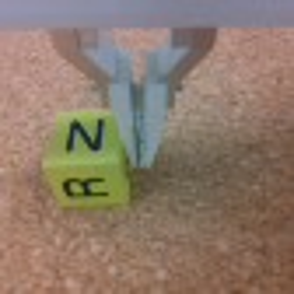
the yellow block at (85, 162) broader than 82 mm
nope
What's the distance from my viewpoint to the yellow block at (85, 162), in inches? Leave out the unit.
6.7
